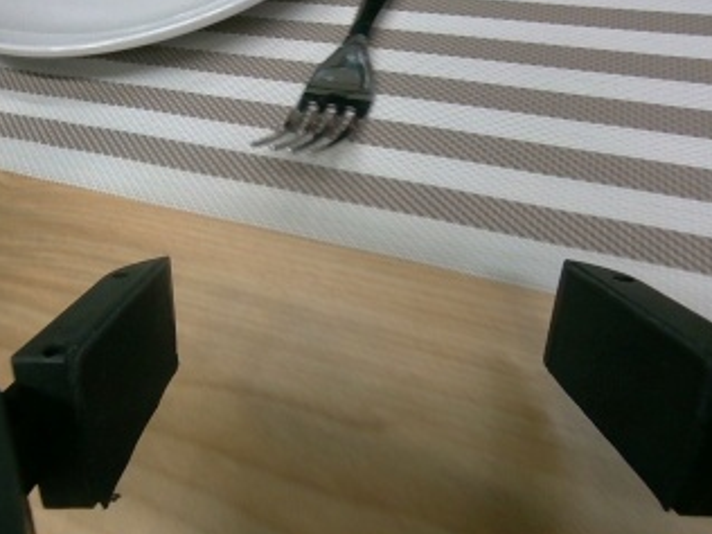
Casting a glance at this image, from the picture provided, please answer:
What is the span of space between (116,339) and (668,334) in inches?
3.08

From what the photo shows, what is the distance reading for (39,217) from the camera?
0.147 m

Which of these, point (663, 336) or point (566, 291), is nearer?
point (663, 336)

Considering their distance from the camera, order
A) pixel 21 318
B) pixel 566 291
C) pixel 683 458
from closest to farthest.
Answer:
1. pixel 683 458
2. pixel 566 291
3. pixel 21 318

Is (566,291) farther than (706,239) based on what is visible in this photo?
No

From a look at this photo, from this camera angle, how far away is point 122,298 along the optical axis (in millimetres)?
73

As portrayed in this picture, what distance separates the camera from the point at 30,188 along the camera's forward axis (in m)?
0.153

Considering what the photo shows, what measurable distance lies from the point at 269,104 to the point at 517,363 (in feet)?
0.370

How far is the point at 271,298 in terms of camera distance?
12.8cm

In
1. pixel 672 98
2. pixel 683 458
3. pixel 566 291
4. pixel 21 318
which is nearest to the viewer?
pixel 683 458

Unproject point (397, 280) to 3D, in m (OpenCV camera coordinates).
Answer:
(0.011, 0.003, 0.129)

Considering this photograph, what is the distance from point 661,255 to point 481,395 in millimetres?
59

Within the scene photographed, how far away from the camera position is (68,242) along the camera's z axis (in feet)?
0.463

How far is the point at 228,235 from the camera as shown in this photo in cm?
13.9

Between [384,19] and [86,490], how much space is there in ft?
0.582

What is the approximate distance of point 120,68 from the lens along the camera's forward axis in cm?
18.0

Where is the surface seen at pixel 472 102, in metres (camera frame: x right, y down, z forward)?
(0.036, -0.052, 0.159)

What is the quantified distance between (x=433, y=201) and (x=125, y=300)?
0.302ft

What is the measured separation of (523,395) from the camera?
0.113 m

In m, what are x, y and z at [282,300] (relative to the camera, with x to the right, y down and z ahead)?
(-0.019, 0.009, 0.128)

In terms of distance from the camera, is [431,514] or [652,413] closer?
[652,413]

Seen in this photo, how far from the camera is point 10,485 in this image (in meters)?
0.045

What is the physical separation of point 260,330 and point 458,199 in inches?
2.59
